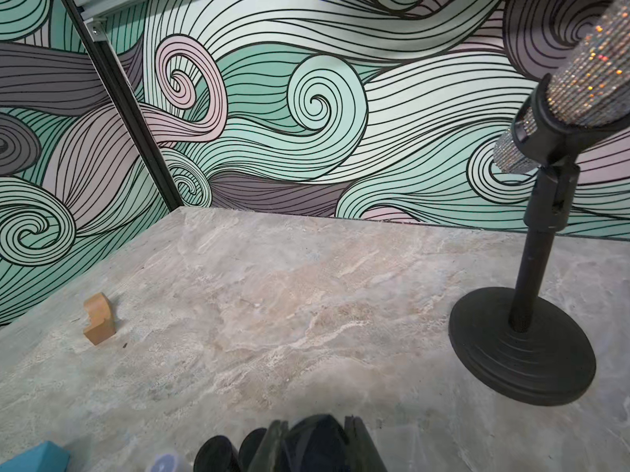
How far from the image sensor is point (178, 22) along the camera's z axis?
409 mm

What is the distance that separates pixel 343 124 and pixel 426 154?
132 millimetres

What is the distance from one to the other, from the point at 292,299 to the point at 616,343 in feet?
0.945

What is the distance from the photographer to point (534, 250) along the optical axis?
187 mm

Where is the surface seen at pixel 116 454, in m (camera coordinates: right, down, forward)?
(-0.172, 0.176, 0.229)

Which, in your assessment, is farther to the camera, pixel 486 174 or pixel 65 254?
pixel 65 254

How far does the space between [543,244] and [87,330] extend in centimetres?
45.0

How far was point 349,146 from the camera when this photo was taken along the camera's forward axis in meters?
0.430

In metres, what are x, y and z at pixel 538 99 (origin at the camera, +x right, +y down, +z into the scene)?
(0.114, -0.065, 0.136)

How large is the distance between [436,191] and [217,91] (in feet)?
1.297

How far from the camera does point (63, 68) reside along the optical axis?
1.526 feet

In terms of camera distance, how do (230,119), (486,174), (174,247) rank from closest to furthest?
(486,174) → (174,247) → (230,119)

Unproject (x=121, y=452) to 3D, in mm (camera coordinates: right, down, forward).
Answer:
(-169, 175, 229)

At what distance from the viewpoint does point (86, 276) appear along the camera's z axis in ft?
1.327

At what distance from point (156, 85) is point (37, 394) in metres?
0.470

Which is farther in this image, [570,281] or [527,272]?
[570,281]

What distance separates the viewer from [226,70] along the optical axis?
1.407ft

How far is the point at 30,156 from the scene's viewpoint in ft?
1.461

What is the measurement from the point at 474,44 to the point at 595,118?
25.2cm

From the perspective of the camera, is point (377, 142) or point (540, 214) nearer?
point (540, 214)

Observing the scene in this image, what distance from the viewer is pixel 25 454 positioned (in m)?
0.216

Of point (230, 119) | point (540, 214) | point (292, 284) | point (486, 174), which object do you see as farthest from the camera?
point (230, 119)

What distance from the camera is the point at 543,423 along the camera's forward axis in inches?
7.67
